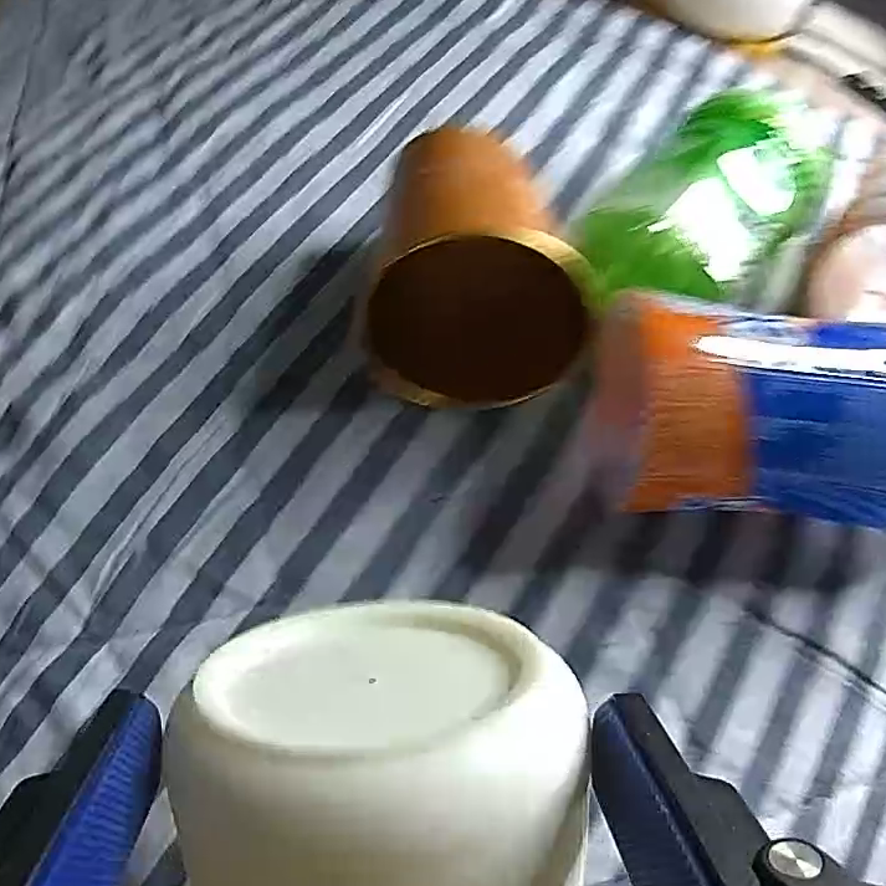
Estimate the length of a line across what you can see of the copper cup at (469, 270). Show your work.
Physical span ~ 6.5 cm
Edge pixels: (376, 250), (590, 297)
Apparent span = sqrt((590 - 376)**2 + (297 - 250)**2) = 219 px
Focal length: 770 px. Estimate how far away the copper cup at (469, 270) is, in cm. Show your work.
Distance from the camera = focal length * physical span / apparent span = 770 * 6.5 / 219 = 22.9 cm
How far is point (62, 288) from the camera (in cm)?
29.2
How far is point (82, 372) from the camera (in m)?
0.270
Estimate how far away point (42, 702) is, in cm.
21.0
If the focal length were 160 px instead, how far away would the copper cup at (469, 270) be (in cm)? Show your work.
Distance from the camera = focal length * physical span / apparent span = 160 * 6.5 / 219 = 4.7 cm
